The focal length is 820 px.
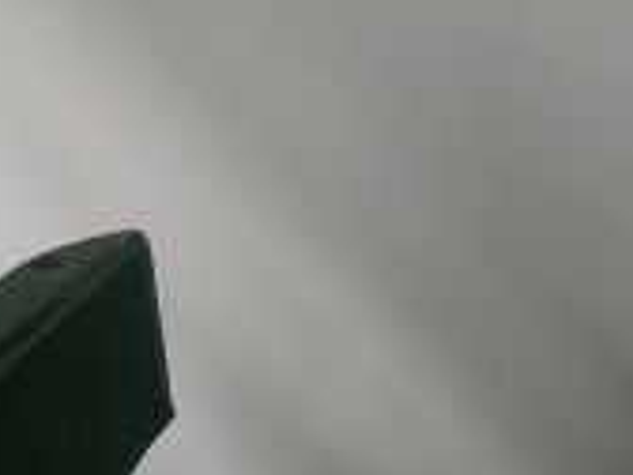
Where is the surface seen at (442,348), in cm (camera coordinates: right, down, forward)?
(2.1, 1.8, 13.4)

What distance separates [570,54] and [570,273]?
49mm

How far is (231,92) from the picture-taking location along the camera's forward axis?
168 mm

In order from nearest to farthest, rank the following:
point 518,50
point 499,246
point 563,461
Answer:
point 563,461 → point 499,246 → point 518,50

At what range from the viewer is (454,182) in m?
0.149

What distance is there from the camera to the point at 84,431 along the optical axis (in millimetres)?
80

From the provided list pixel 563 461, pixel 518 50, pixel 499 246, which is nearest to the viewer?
pixel 563 461

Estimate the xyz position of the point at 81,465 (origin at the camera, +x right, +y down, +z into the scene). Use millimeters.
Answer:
(-20, 20, 80)

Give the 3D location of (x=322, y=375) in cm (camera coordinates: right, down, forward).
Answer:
(0.2, 2.2, 13.6)

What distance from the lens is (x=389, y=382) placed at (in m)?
0.133

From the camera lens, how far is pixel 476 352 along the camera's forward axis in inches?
5.20

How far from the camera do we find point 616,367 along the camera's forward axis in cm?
12.6

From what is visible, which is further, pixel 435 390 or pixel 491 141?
pixel 491 141

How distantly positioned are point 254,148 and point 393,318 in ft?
0.147

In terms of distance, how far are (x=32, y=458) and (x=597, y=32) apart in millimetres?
133

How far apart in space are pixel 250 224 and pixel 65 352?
0.077m

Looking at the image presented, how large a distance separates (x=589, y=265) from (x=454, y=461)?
0.041 meters

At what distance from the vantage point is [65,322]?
7.8cm

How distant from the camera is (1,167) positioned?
0.552 feet

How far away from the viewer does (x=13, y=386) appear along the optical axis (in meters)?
0.071

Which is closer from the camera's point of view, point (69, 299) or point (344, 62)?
point (69, 299)

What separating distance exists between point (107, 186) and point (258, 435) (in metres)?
0.057

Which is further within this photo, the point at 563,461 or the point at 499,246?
the point at 499,246
